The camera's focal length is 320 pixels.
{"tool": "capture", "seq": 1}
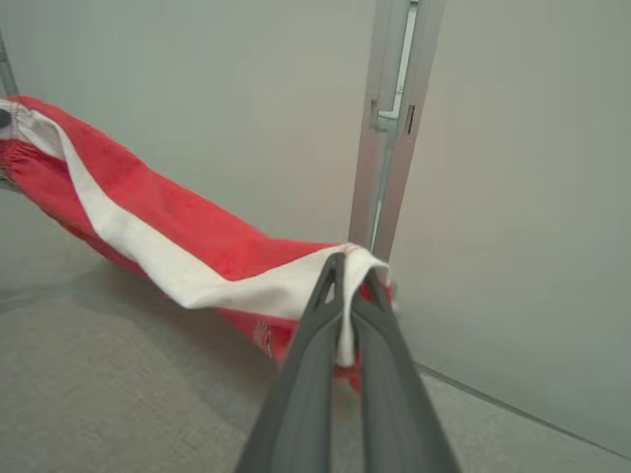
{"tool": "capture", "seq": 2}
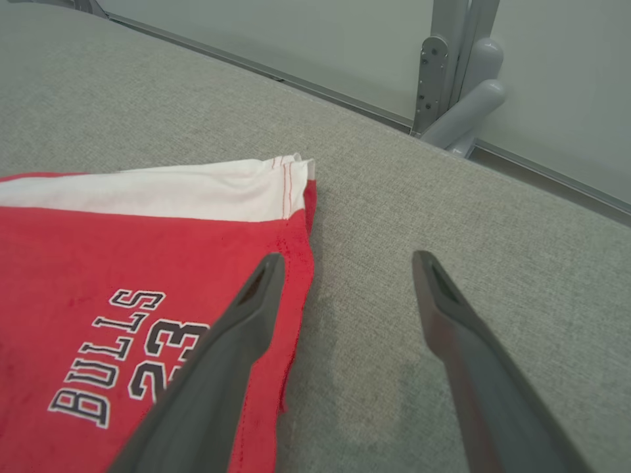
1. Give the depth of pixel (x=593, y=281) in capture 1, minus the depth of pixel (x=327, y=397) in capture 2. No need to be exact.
0.21 m
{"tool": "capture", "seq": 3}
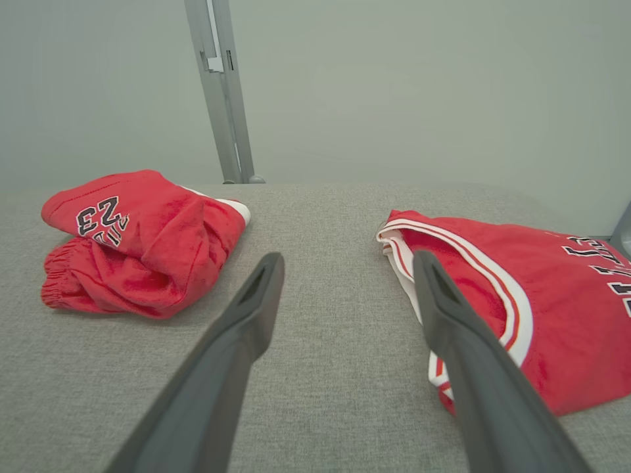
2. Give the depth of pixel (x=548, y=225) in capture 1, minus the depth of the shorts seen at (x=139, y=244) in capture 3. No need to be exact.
0.10 m
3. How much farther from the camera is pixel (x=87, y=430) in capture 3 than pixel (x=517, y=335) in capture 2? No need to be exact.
0.05 m
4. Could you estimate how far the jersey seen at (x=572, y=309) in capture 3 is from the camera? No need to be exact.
0.20 m
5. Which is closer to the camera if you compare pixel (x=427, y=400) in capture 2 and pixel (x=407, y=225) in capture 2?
pixel (x=427, y=400) in capture 2
